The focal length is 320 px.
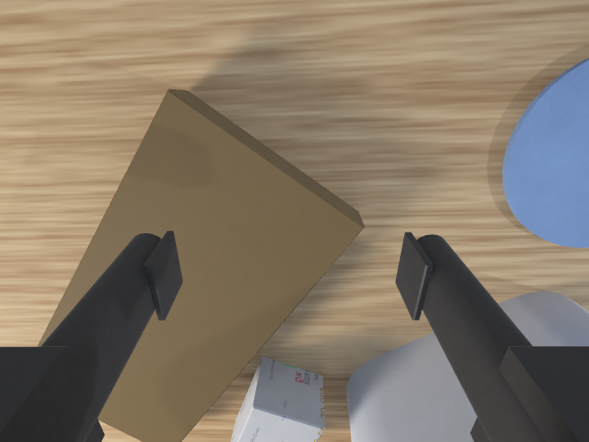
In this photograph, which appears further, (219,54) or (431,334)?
(431,334)

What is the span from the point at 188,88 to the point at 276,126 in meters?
0.046

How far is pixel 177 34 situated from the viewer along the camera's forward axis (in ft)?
0.486

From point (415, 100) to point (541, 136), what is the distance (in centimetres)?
6.2

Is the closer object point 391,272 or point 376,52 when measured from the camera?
point 376,52

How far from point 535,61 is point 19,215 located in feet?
0.910

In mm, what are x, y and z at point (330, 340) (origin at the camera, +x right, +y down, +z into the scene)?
(23, 76, 205)

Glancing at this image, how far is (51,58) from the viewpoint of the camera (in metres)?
0.154

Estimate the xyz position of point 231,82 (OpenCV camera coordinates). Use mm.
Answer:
(-30, -66, 154)

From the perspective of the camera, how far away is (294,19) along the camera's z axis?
14.4 centimetres

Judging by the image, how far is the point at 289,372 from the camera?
206 mm

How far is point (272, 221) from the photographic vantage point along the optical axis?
0.499ft

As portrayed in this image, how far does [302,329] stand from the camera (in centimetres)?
20.3

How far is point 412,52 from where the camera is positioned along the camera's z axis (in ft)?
0.479

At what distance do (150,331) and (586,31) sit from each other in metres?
0.255

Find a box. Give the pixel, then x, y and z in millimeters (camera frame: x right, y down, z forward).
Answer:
(227, 256), at (-33, 18, 160)

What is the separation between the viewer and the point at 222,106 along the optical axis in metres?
0.158

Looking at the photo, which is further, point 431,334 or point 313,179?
point 431,334
